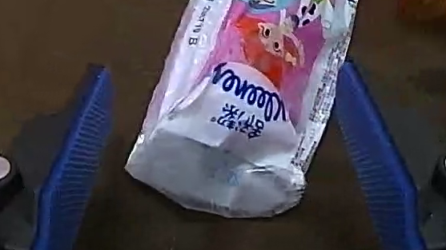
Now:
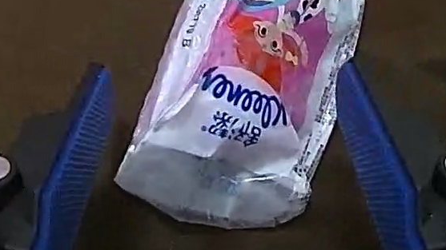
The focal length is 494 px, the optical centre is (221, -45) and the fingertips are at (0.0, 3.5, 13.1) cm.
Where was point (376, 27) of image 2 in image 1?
[366, 36]
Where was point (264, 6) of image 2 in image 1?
[267, 9]
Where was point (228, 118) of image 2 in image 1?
[235, 111]
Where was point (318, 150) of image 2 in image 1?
[311, 146]
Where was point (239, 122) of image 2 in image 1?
[245, 115]
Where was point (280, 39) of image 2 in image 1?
[281, 41]
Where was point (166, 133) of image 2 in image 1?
[179, 122]
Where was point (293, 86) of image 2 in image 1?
[291, 85]
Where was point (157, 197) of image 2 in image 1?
[165, 184]
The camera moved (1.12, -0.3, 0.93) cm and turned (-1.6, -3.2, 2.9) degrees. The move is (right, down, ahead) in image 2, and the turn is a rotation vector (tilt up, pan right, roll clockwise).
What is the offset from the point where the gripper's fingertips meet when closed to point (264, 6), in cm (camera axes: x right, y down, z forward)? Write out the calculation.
Match in image 1: (267, 9)
Lens distortion: small
With the camera's turn undone = (267, 9) rotated by (1.6, 3.2, -2.9) degrees = (297, -8)
Disparity in x = 297 - 264 = 33 px
Pixels from centre = 297 - 221 = 76 px
Depth = (focal length * move right - pixels from centre * move ahead) / disparity = (494 * 1.12 - 76 * 0.93) / 33 = (553.28 - 70.68) / 33 = 482.6 / 33 = 14.6 cm
Right of the camera = (x - centre x) * depth / focal length = (264 - 221) * 14.6 / 494 = 1.3 cm
Down from the camera = (y - centre y) * depth / focal length = (6 - (-45)) * 14.6 / 494 = 1.5 cm
From the fingertips = (right, down, depth) - fingertips = (1.3, 1.5, 14.6) - (0.0, 3.5, 13.1) = (1.3, -2.0, 1.5) cm
If I closed now, would that point be between the fingertips? no
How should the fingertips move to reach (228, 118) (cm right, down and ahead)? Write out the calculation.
Match in image 1: (235, 111)
Lens distortion: small
With the camera's turn undone = (235, 111) rotated by (1.6, 3.2, -2.9) degrees = (270, 95)
Disparity in x = 270 - 228 = 42 px
Pixels from centre = 270 - 221 = 49 px
Depth = (focal length * move right - pixels from centre * move ahead) / disparity = (494 * 1.12 - 49 * 0.93) / 42 = (553.28 - 45.57) / 42 = 507.71 / 42 = 12.1 cm
Right of the camera ~ 0.2 cm
Down from the camera ~ 4.2 cm
From the fingertips = (right, down, depth) - fingertips = (0.2, 4.2, 12.1) - (0.0, 3.5, 13.1) = (0.2, 0.7, -1.0) cm
If I closed now, would that point be between the fingertips? yes
